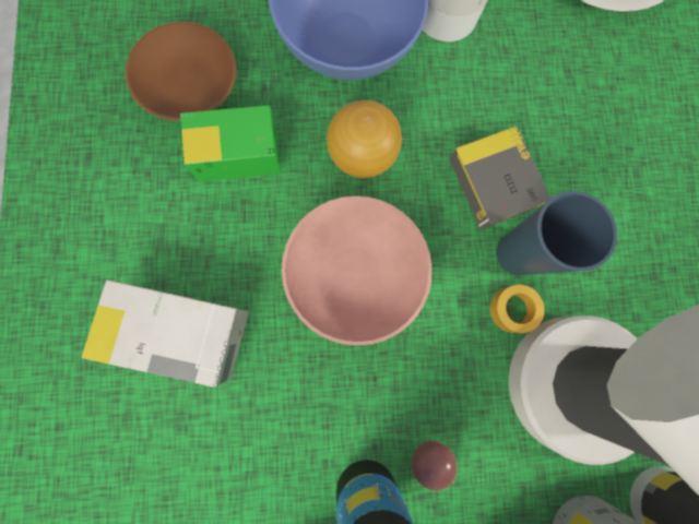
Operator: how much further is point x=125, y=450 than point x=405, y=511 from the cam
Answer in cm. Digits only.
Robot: 8.6
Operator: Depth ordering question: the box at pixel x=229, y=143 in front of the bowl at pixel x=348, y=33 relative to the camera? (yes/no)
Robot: yes
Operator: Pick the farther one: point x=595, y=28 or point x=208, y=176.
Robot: point x=595, y=28
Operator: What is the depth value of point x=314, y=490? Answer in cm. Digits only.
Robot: 40.5
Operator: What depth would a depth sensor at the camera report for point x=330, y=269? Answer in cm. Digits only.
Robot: 43.6
